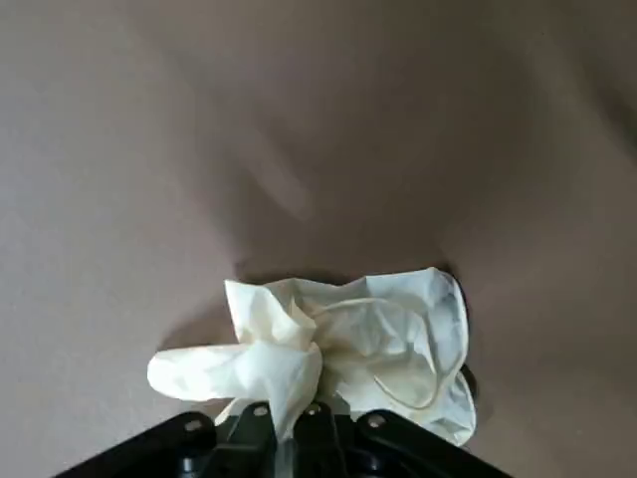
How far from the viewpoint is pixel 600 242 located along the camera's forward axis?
0.147 m

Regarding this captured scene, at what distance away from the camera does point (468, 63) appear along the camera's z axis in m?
0.132

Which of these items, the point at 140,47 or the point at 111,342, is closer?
the point at 140,47

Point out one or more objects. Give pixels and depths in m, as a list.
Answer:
- gloves (328, 344): 0.144 m

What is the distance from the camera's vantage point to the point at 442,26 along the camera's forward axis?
0.129 meters

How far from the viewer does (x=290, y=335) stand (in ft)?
0.454

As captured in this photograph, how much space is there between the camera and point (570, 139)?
0.453ft

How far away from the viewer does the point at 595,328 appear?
15.4 centimetres

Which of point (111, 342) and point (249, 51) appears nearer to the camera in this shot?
point (249, 51)

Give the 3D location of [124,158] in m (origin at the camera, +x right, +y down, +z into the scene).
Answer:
(-0.070, -0.029, 0.138)

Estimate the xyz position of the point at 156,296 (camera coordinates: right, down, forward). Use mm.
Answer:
(-63, 22, 149)

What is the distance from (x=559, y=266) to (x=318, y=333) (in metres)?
0.097

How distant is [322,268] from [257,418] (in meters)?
0.060

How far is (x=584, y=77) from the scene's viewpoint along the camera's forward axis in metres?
0.133

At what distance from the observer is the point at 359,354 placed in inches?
5.75

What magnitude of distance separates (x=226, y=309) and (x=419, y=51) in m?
0.117

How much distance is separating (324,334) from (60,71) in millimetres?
131

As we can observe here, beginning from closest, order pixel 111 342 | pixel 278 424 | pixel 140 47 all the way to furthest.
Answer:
pixel 278 424 → pixel 140 47 → pixel 111 342
